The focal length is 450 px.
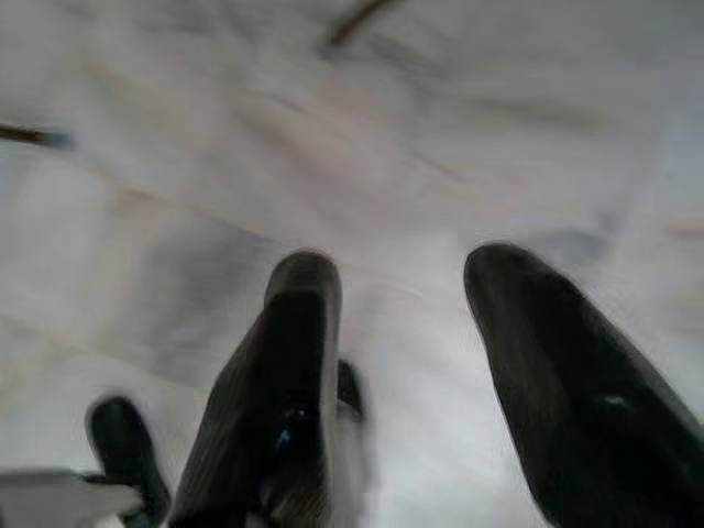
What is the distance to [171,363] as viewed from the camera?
629 millimetres

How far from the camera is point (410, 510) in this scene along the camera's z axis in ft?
1.907

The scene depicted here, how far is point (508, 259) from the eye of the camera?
0.091m

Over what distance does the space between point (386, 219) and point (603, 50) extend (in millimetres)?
542

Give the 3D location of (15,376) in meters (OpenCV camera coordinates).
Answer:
(-0.493, 0.168, 0.640)

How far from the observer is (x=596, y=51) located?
2.617ft

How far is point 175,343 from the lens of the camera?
0.634 metres

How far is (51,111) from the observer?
78.2 centimetres

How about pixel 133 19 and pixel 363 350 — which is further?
pixel 133 19

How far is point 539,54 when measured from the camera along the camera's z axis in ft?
2.556

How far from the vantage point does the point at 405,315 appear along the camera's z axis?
0.621 meters

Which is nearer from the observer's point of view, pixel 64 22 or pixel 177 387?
pixel 177 387

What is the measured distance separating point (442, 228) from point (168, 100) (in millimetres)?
526

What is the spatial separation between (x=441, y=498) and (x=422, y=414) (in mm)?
110

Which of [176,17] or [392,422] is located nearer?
[392,422]

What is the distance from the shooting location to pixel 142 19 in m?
0.791

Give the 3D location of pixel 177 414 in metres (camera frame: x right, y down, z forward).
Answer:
(-0.249, 0.216, 0.622)

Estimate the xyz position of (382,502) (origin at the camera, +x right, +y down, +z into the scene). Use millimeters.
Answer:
(37, 318, 583)

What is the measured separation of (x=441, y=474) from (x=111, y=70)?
856mm

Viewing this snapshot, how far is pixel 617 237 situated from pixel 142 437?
72.3 cm

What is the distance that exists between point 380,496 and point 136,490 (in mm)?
303
